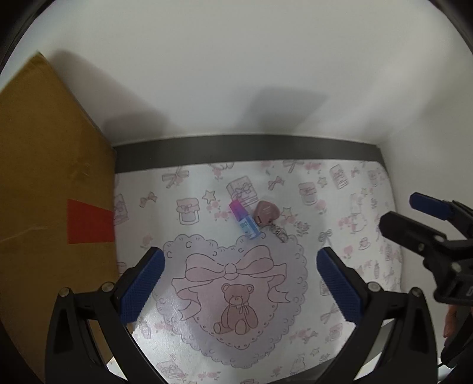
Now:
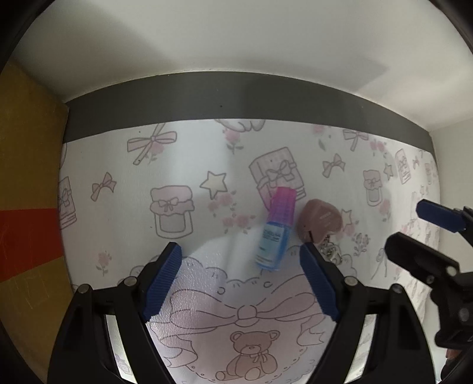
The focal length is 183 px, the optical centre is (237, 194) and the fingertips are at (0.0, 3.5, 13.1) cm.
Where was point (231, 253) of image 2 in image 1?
[219, 232]
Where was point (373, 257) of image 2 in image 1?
[315, 238]
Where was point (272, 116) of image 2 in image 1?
[238, 159]
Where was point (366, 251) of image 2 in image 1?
[308, 234]
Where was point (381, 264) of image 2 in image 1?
[325, 243]
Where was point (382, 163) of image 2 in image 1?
[316, 177]
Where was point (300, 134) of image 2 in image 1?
[254, 168]
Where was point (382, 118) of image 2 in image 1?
[316, 147]
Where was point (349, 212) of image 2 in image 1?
[289, 208]
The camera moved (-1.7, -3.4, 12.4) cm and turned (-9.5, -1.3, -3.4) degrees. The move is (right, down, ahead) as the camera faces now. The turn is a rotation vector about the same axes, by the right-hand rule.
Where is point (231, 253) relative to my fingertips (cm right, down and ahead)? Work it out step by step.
In image 1: (219, 232)
Lens distortion: small
Without the rotation = (219, 232) rotated by (9.5, 1.3, 3.4) degrees = (222, 200)
Shift in y = 200 - 253 = -53 px
Pixels from centre = 200 - 194 = 6 px
Depth = (focal length · move down - pixels from centre · move ahead) / shift = (183 · (-3.4) - 6 · 12.4) / (-53) = (-622.2 - 74.4) / (-53) = -696.6 / (-53) = 13.1 cm
Right of the camera ≈ -0.4 cm
Down from the camera ≈ 4.4 cm
From the fingertips = (right, down, depth) - fingertips = (-0.4, 4.4, 13.1) - (0.0, 3.5, 13.1) = (-0.4, 0.9, 0.0) cm
Between the fingers? yes
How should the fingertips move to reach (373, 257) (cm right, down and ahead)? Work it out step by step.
In image 1: (315, 238)
Lens distortion: too large to triangulate
Depth by eye ≈ 13.9 cm
Right of the camera ≈ 13.6 cm
Down from the camera ≈ 6.3 cm
From the fingertips = (right, down, depth) - fingertips = (13.6, 6.3, 13.9) - (0.0, 3.5, 13.1) = (13.6, 2.8, 0.8) cm
Between the fingers? no
